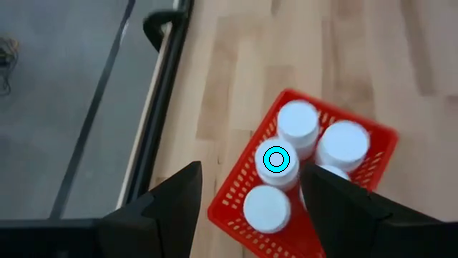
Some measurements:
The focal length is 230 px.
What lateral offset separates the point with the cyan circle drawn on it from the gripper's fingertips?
Close to 29 millimetres to the right.
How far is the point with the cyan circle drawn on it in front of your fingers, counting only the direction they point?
It's 83 millimetres.
